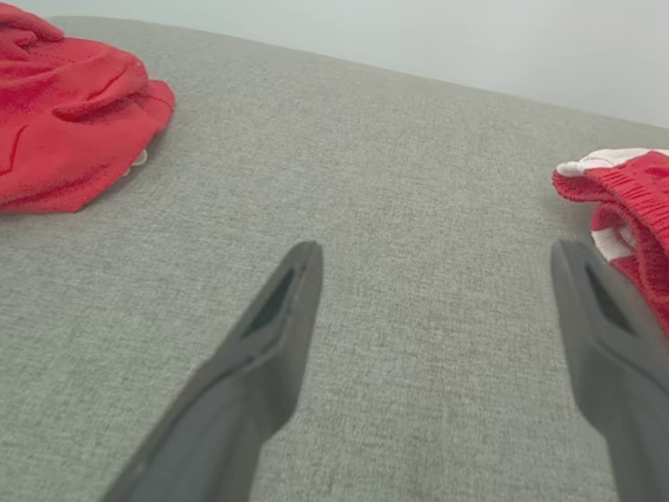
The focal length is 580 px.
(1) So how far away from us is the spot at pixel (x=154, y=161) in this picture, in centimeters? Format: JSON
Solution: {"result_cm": 29.2}
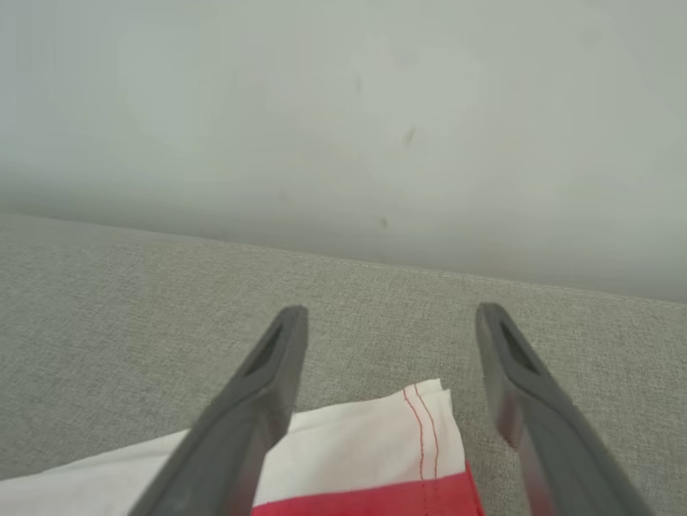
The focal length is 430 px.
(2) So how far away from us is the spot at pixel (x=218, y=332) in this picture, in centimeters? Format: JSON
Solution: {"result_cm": 21.9}
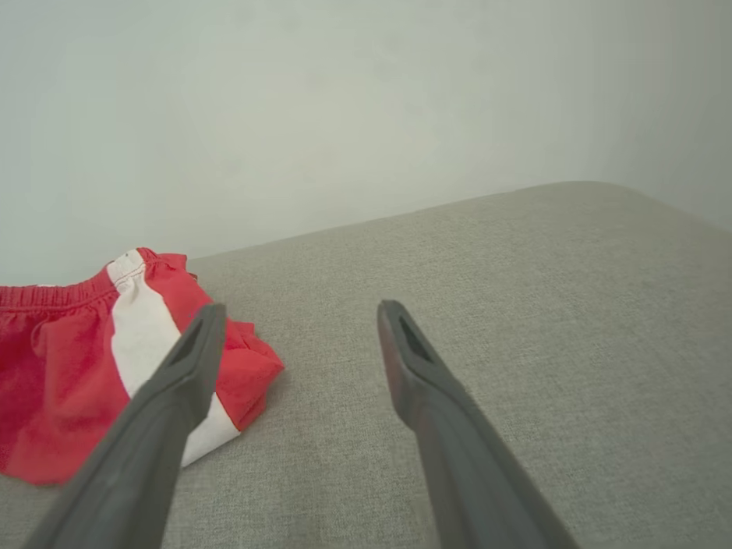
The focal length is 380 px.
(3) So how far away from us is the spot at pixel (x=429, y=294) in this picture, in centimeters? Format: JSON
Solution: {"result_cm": 29.8}
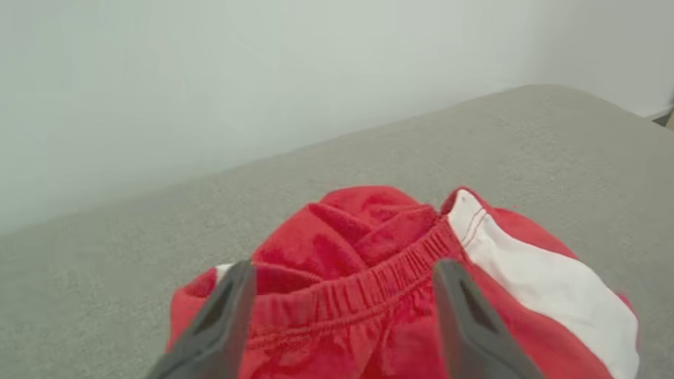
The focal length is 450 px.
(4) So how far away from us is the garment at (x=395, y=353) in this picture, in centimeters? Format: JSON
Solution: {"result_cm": 17.7}
